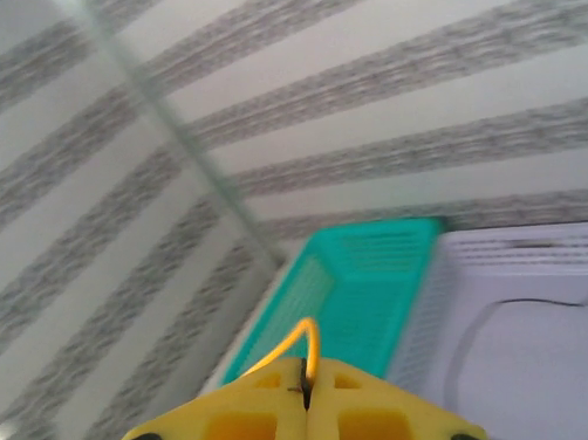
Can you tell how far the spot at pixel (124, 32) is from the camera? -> Depth: 821 mm.
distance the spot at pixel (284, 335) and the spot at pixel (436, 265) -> My estimate is 278 mm.
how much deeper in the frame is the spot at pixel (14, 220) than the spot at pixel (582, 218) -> That's about 105 mm.
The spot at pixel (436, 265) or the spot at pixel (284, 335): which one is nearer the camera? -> The spot at pixel (436, 265) is closest.
